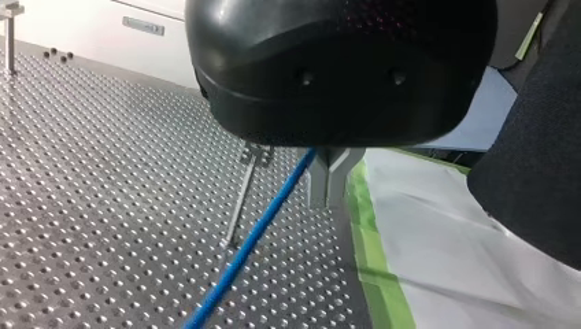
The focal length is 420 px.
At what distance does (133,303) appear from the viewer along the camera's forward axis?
354 mm

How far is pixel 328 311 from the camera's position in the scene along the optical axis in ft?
1.356

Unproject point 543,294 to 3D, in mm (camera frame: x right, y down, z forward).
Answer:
(353, 166, 595)

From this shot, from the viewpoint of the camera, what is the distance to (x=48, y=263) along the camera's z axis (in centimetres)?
36.2

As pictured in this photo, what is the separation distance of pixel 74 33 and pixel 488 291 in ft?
4.042

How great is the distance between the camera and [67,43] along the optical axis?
1.206 m

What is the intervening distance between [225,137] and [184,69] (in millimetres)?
670

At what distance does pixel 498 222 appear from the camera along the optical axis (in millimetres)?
790

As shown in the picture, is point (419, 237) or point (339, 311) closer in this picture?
point (339, 311)

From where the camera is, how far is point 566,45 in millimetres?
731

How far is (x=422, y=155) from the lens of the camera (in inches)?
36.09

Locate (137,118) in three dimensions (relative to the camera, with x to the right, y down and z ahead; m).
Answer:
(-0.244, -0.091, 0.647)

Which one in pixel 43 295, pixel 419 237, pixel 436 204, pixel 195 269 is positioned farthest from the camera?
pixel 436 204

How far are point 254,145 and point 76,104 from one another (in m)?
0.374

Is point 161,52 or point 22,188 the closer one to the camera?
point 22,188

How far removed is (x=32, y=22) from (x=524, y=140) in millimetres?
1285

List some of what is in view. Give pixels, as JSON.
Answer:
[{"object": "blue cable", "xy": [250, 240]}]

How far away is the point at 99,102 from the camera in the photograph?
2.157ft
